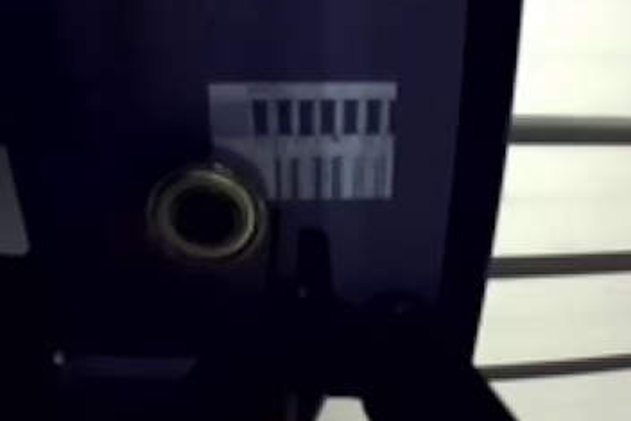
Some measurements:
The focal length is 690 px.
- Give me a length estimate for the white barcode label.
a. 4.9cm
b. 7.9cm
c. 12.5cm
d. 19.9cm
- a
